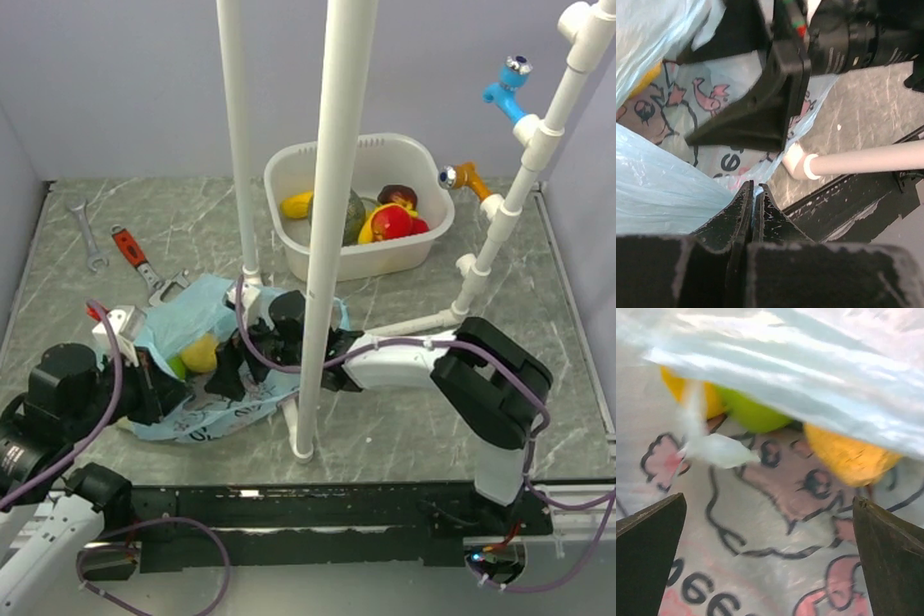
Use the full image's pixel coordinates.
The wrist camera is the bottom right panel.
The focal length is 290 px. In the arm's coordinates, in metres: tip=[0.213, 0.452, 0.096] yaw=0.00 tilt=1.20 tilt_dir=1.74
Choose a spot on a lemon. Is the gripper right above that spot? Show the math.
Lemon: pixel (849, 459)
Spot straight below the gripper: (811, 518)
Gap right in the picture ≈ 0.040 m
Gap up in the picture ≈ 0.025 m
Picture right, in the arm's axes = (cos(yaw), sin(yaw)) = (cos(0.00), sin(0.00)) = (1.000, 0.000)
Picture up, in the arm's axes = (-sin(yaw), cos(yaw)) = (0.000, 1.000)
Move = gap right × picture right + gap up × picture up = 0.040 × (1.000, 0.000) + 0.025 × (0.000, 1.000) = (0.040, 0.025) m
New position = tip + move = (0.213, 0.452) + (0.040, 0.025) = (0.253, 0.477) m
Distance to move = √(0.040² + 0.025²) = 0.047 m
Lined up (within 0.02 m)? 0.047 ≥ 0.02, so no
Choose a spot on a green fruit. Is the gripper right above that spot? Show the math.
Green fruit: pixel (753, 413)
Spot straight below the gripper: (811, 518)
Gap right in the picture ≈ -0.026 m
Gap up in the picture ≈ 0.070 m
Picture right, in the arm's axes = (cos(yaw), sin(yaw)) = (cos(0.00), sin(0.00)) = (1.000, 0.000)
Picture up, in the arm's axes = (-sin(yaw), cos(yaw)) = (0.000, 1.000)
Move = gap right × picture right + gap up × picture up = -0.026 × (1.000, 0.000) + 0.070 × (0.000, 1.000) = (-0.026, 0.070) m
New position = tip + move = (0.213, 0.452) + (-0.026, 0.070) = (0.187, 0.522) m
Distance to move = √((-0.026)² + 0.070²) = 0.075 m
Lined up (within 0.02 m)? 0.075 ≥ 0.02, so no
